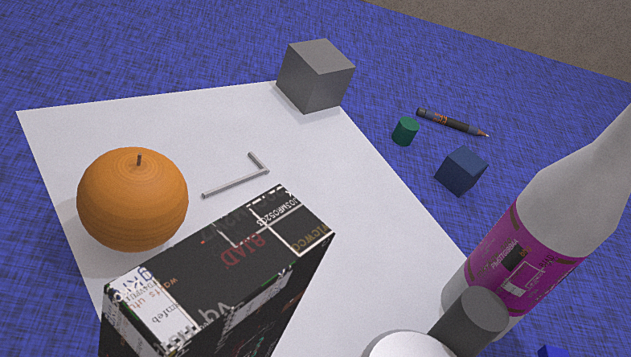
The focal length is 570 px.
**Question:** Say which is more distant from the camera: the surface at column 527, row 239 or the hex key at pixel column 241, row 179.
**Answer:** hex key at pixel column 241, row 179

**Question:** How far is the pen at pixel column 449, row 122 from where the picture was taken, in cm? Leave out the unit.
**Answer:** 64.2

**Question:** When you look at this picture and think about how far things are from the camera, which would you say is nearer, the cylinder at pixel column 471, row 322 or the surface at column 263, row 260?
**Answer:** surface at column 263, row 260

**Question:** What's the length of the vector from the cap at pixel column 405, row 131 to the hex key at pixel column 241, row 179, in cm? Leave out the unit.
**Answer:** 19.2

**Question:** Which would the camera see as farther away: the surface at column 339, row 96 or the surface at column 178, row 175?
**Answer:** surface at column 339, row 96

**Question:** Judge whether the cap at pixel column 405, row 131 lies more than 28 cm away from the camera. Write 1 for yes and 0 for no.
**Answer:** 1

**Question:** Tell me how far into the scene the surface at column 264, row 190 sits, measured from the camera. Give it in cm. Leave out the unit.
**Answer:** 48.9

